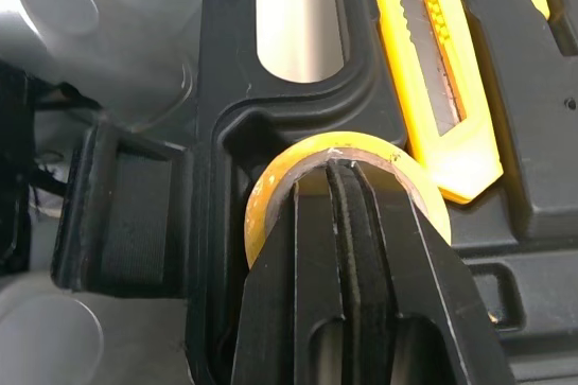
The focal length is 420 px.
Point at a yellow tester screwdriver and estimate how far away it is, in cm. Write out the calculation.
Location: (422, 20)
Edges: (383, 46), (467, 24)
Span in the image = sqrt((467 - 383)**2 + (46 - 24)**2) = 87 px
Actual span ~ 2.8 cm
Depth = focal length * actual span / span in the image = 420 * 2.8 / 87 = 13.5 cm
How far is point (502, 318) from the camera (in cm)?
10.6
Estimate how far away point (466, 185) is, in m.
0.116
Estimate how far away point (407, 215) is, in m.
0.072
